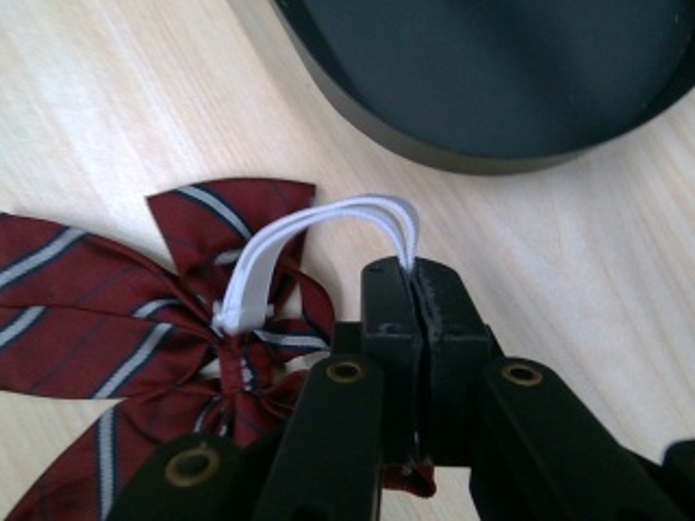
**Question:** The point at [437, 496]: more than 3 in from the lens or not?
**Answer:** Yes.

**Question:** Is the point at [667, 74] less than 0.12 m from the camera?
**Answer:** No.

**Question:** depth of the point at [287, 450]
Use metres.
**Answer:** 0.055 m.

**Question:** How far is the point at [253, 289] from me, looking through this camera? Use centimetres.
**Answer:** 16.1 cm.

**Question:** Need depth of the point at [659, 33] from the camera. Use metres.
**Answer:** 0.165 m.

